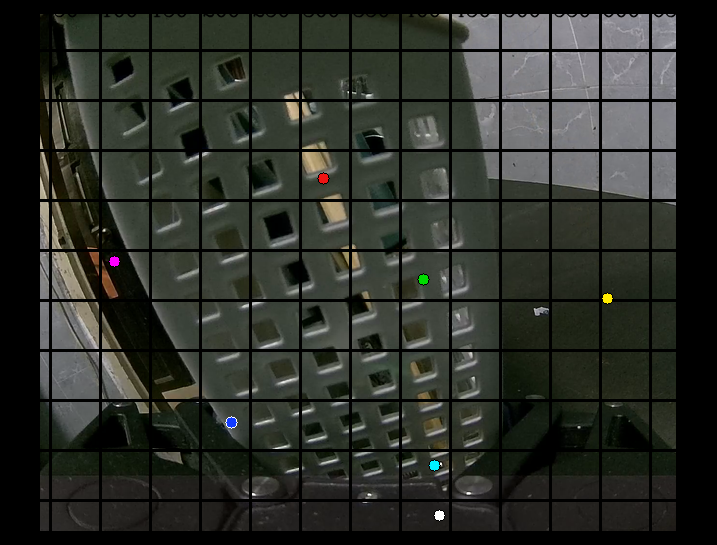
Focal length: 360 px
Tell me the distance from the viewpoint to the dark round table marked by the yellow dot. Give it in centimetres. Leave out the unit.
19.7
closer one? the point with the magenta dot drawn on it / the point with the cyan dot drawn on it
point with the cyan dot drawn on it
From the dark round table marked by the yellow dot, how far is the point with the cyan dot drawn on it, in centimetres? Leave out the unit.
18.2
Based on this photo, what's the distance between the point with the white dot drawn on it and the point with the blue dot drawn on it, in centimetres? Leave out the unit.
5.3
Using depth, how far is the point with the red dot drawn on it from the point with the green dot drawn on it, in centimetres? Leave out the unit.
2.8
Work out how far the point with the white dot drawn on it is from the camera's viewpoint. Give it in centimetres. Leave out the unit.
4.8
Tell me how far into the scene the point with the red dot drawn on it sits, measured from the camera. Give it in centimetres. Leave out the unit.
6.3
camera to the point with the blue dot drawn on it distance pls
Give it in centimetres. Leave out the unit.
7.8
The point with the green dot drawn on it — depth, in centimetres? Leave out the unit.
7.2
